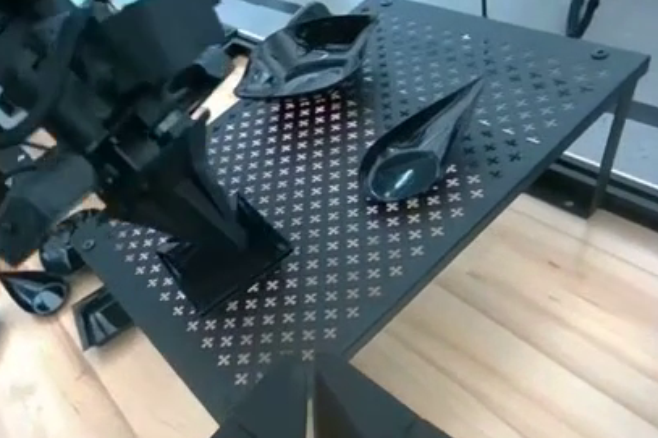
the teardrop plate near (417, 144) length = 9.1 cm
measured depth of the rounded-leaf plate near (311, 49) = 37.1 cm
depth to the teardrop plate near (417, 144) = 30.6 cm
